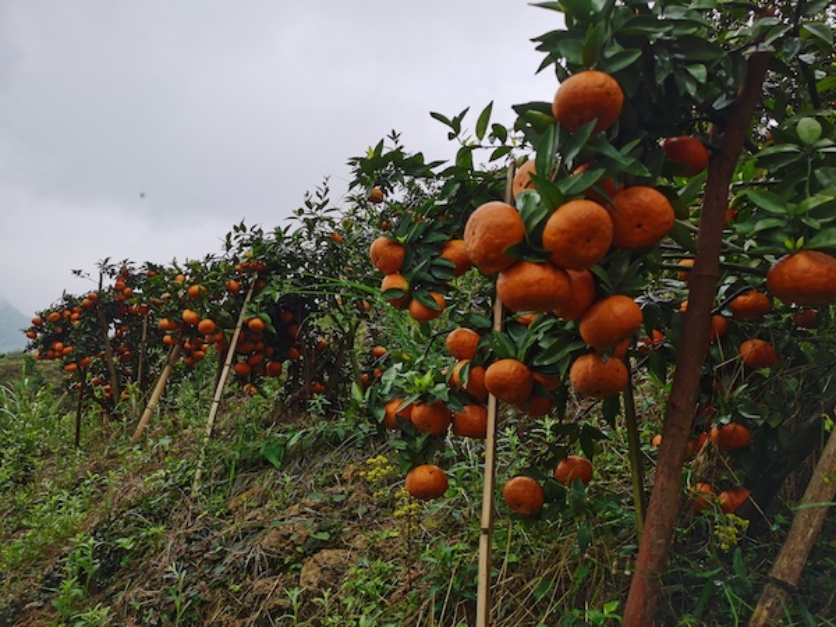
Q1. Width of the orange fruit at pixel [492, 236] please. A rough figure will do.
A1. 7 centimetres.

